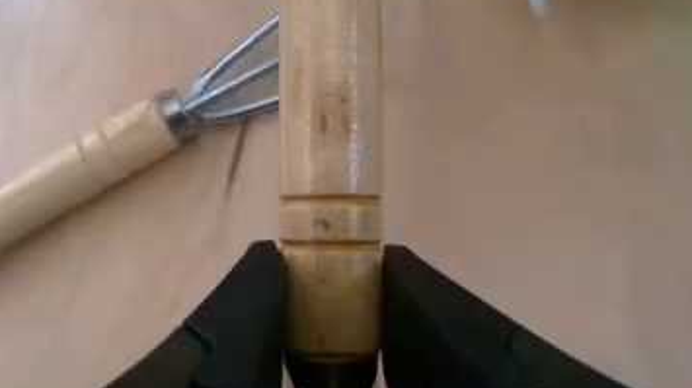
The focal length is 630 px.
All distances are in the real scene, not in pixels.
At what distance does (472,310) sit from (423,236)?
2.99 inches

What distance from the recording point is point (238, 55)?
19.0cm

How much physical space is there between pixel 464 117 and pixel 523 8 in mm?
38

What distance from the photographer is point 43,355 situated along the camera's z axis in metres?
0.163

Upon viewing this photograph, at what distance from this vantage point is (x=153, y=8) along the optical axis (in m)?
0.207

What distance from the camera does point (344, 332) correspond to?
95 millimetres

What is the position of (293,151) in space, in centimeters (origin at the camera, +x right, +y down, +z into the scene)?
(-0.9, -0.7, 10.2)

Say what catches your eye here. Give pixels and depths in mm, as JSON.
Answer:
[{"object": "trowel", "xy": [330, 73], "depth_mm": 101}]

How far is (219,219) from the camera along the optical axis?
0.559 ft

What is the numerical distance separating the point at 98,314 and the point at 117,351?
0.48 inches

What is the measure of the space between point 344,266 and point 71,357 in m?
0.102

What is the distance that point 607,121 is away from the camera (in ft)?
0.533

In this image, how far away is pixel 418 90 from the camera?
0.176 metres

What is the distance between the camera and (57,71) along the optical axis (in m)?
0.203

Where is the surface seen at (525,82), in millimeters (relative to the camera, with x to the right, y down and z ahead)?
(46, -29, 171)

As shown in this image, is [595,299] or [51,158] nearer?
[595,299]

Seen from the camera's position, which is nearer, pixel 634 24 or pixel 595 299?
pixel 595 299

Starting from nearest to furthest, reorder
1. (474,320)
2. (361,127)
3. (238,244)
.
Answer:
1. (474,320)
2. (361,127)
3. (238,244)
